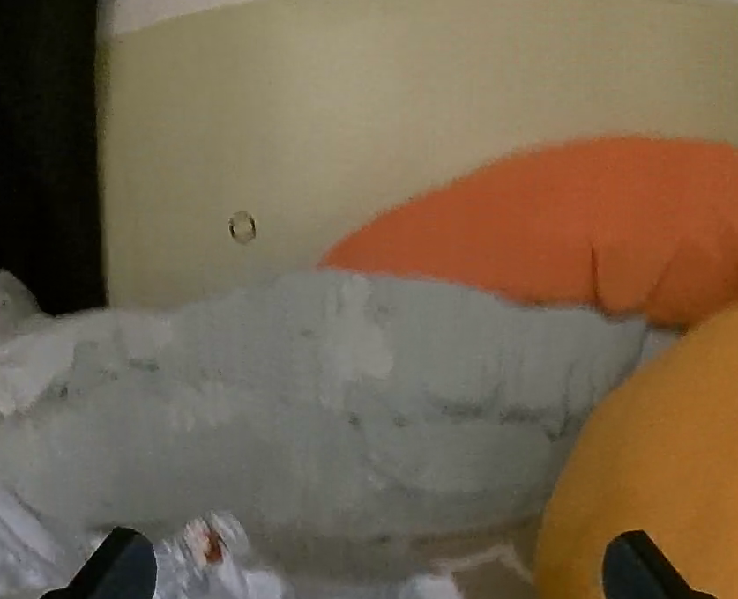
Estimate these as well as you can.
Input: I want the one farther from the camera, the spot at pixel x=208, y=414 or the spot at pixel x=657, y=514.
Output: The spot at pixel x=208, y=414.
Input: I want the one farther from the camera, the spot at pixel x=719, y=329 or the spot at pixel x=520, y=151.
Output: The spot at pixel x=520, y=151.
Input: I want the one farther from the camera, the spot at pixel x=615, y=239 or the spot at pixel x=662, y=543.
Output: The spot at pixel x=615, y=239.
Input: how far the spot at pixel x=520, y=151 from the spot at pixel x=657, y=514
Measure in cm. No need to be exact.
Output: 60 cm.
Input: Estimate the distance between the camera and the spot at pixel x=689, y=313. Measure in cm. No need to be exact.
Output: 48 cm.
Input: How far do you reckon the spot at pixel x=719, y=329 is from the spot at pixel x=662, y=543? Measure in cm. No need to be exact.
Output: 11 cm.
